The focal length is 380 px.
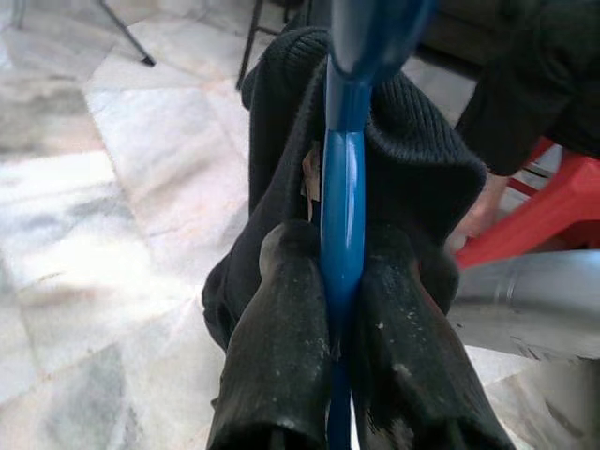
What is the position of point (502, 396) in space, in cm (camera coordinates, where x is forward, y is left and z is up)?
(86.0, -45.7, -39.3)

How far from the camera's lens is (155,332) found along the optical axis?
30.39 inches

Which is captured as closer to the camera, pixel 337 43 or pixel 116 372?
pixel 337 43

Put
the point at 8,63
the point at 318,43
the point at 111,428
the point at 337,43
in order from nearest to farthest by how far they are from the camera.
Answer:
the point at 337,43
the point at 318,43
the point at 111,428
the point at 8,63

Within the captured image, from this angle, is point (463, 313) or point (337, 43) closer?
point (337, 43)

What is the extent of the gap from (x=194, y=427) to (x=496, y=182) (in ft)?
2.495

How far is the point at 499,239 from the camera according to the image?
0.792m

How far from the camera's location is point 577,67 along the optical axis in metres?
0.573

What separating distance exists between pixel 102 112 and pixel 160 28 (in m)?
0.411

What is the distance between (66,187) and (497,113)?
95.5cm

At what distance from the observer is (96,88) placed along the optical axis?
1.060 metres

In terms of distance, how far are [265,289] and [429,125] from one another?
0.058 meters

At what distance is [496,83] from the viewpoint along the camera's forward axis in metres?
0.661

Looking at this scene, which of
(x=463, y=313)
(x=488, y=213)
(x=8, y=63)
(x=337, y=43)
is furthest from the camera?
(x=8, y=63)

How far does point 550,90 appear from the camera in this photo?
60.0 cm

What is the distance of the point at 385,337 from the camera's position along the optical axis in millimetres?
60

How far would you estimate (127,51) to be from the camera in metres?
1.155

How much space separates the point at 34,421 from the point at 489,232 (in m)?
0.958

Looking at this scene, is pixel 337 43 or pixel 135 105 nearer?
pixel 337 43

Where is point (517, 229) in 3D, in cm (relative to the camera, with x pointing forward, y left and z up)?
(75.6, -43.3, -0.8)

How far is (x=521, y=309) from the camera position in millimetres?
333

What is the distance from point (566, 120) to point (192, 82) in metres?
0.964

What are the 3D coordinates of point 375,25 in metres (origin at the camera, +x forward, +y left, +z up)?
(0.068, -0.013, 0.036)
